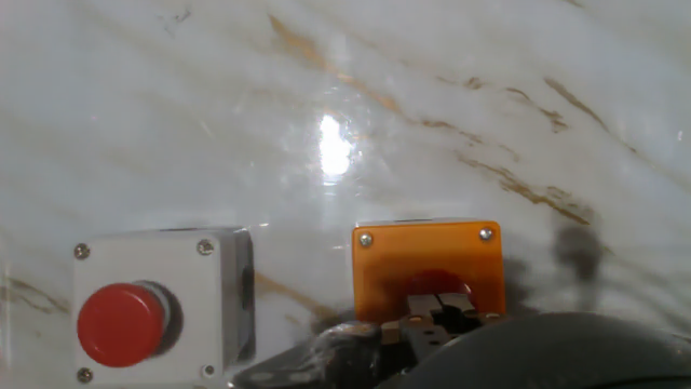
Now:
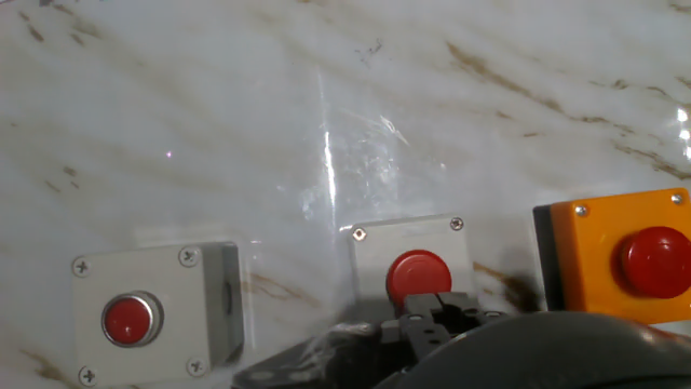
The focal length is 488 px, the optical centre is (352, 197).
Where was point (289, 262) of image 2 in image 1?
[60, 266]
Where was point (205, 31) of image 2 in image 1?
out of view
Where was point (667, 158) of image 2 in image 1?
[520, 176]
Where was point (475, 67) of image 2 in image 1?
[302, 49]
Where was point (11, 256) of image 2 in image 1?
out of view
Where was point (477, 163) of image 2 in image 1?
[294, 166]
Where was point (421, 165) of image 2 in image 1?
[227, 163]
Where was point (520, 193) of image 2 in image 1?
[342, 206]
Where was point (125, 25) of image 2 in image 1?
out of view
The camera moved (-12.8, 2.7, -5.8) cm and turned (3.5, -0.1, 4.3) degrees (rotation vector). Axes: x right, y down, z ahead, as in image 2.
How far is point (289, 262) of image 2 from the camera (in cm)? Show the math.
In image 1: (60, 266)
Lens distortion: small
Corrected for the turn = (60, 266) rotated by (-3.5, 0.1, -4.3) degrees = (65, 319)
Parallax in x = 65 - 289 = -224 px
Pixels from centre = 65 - 352 = -287 px
Depth = (focal length * move right - pixels from centre * move ahead) / parallax = (488 * (-12.8) - (-287) * (-5.8)) / (-224) = (-6246.4 - 1664.6) / (-224) = -7911 / (-224) = 35.3 cm
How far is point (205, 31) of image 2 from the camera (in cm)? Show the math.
In image 1: out of view, so can't triangulate
Depth by eye ~ 36.6 cm
